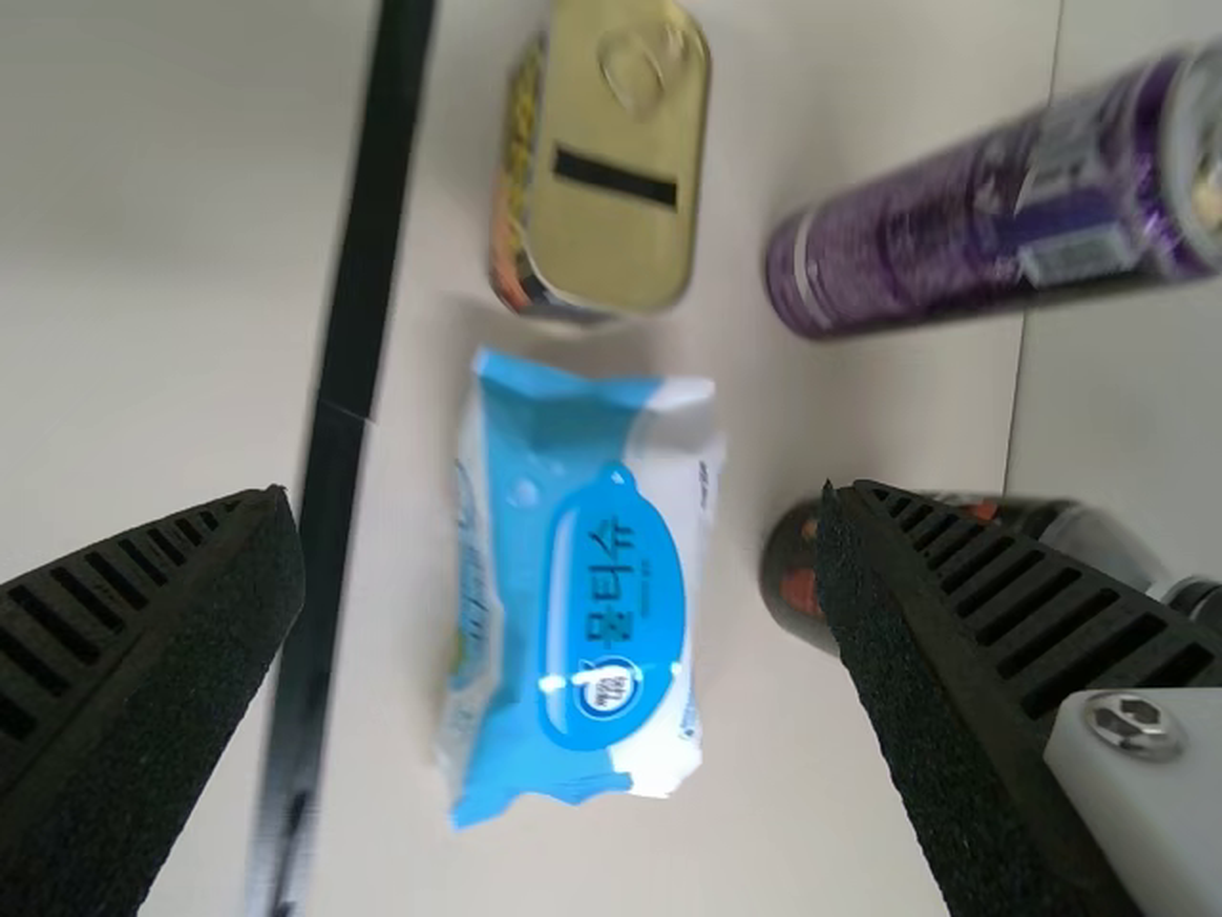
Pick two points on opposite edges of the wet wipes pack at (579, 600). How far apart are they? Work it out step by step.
Physical size ≈ 13.4 cm
Opposite edges: (564, 801), (596, 379)
Apparent size = √((596 − 564)² + (801 − 379)²) = 423 px
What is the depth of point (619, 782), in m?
0.235
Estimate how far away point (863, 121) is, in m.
0.330
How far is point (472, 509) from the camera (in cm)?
22.8
